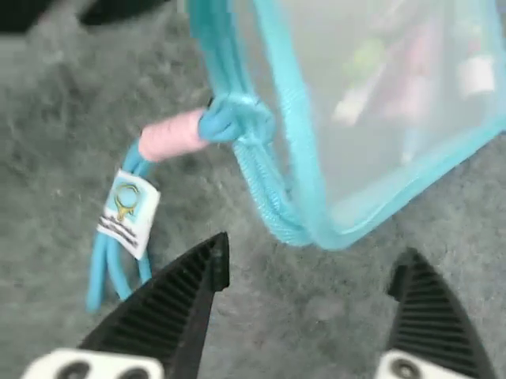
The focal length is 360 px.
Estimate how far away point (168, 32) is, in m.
0.19
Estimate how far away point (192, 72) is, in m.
0.20
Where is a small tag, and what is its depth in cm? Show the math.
Location: (127, 217)
Edges: (119, 242), (143, 179)
Apparent size = √((143 - 119)² + (242 - 179)²) = 67 px
True size ≈ 2.8 cm
Depth = focal length × true size / apparent size = 360 × 2.8 / 67 = 15.0 cm
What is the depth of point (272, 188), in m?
0.13
